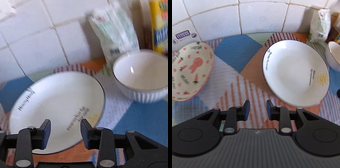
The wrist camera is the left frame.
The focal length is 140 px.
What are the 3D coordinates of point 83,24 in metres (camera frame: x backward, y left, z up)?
(-0.335, -0.001, 0.148)

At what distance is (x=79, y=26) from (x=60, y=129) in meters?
0.247

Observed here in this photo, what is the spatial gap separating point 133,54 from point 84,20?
148 mm

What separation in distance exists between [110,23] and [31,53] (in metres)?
0.233

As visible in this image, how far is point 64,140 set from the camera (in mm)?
212

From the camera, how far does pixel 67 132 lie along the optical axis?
0.774ft

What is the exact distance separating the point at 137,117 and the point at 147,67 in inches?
4.04

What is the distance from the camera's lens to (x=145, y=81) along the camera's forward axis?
262 mm

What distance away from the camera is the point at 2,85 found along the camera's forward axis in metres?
0.428

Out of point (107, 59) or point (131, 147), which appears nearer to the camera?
point (131, 147)

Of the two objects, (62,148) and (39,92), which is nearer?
(62,148)

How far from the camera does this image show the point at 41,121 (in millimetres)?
264

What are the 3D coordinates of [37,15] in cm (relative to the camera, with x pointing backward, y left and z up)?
(-31.1, 11.0, 17.4)

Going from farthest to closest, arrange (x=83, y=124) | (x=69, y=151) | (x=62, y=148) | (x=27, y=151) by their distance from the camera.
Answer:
(x=69, y=151), (x=62, y=148), (x=83, y=124), (x=27, y=151)

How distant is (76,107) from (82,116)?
25mm

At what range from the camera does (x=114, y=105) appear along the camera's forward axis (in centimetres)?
26.6

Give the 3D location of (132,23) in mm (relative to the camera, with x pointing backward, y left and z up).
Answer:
(-311, -122, 147)

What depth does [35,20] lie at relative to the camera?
31.9 cm

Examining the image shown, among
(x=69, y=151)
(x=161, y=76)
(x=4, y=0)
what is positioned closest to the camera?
(x=69, y=151)

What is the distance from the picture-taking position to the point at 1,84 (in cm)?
43.0

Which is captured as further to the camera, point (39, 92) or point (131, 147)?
point (39, 92)

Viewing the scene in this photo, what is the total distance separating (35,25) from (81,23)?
119mm

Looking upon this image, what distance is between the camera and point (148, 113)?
0.761ft
